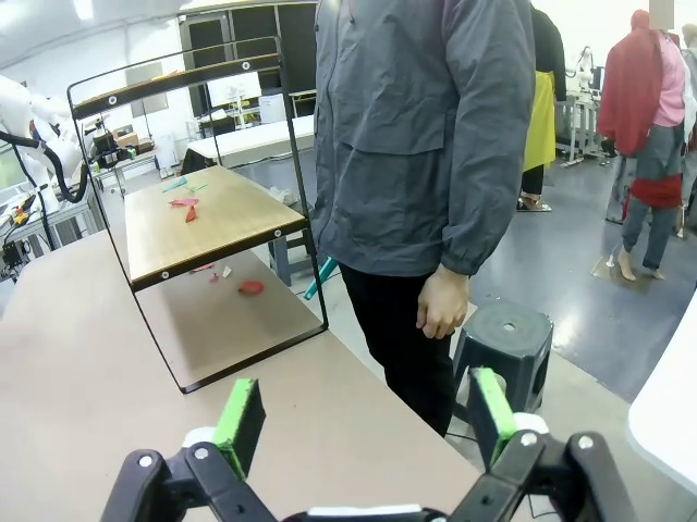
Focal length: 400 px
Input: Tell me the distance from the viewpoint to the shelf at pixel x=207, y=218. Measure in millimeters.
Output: I'd estimate 503 millimeters.
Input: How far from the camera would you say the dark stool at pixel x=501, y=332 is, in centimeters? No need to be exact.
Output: I'd estimate 110 centimeters.
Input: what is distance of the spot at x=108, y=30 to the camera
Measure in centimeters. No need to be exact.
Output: The spot at x=108, y=30 sits about 449 centimeters away.
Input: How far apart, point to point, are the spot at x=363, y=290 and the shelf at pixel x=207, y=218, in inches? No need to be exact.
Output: 15 inches
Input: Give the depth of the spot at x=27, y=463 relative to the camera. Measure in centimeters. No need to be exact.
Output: Around 36 centimeters.
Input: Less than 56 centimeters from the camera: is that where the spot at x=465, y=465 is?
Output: yes
